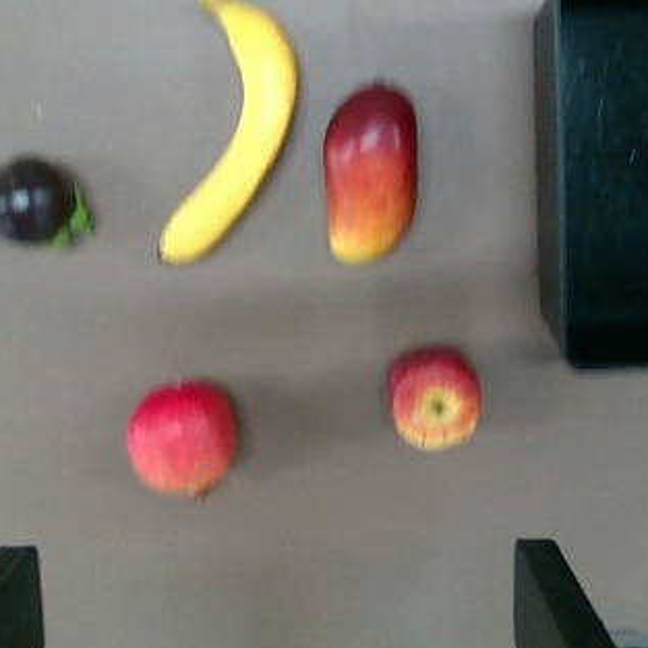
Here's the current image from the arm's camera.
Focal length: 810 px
**Question:** In three-dimensional space, how far apart are the small red-and-yellow apple located at (435, 384) and the long yellow banana located at (210, 212), in centimetres? Number only.
**Answer:** 19.2

**Question:** Work out how far the long yellow banana located at (210, 212) is from the camera's viewpoint. Measure in centimetres. Number only.
**Answer:** 54.9

**Question:** Check whether the width of the small red-and-yellow apple located at (435, 384) is under 10 cm. (yes/no)
**Answer:** Yes

**Question:** Depth of the small red-and-yellow apple located at (435, 384) from the viewer, in centimetres? Number only.
**Answer:** 54.0

